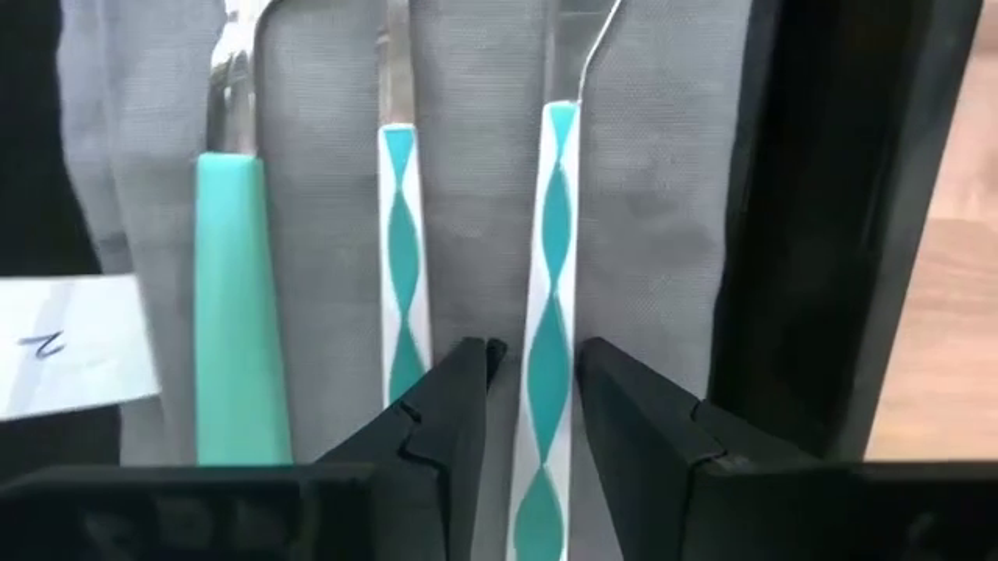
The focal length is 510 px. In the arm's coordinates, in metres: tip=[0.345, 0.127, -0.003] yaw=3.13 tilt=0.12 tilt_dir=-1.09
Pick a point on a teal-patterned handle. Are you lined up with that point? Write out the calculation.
Teal-patterned handle: at (546, 281)
Where the gripper would land: (544, 367)
Gap right in the picture ≈ 0.000 m
Gap up in the picture ≈ 0.020 m
Picture right, in the arm's axes = (cos(yaw), sin(yaw)) = (cos(3.13), sin(3.13)) = (-1.000, 0.012)
Picture up, in the arm's axes = (-sin(yaw), cos(yaw)) = (-0.012, -1.000)
Move = gap right × picture right + gap up × picture up = 0.000 × (-1.000, 0.012) + 0.020 × (-0.012, -1.000) = (0.000, -0.020) m
Goal = tip + move = (0.345, 0.127) + (0.000, -0.020) = (0.345, 0.107) m
Distance to move = √(0.000² + (-0.020)²) = 0.02000 m
Lined up (within 0.02 m)? 0.02000 ≥ 0.02, so no
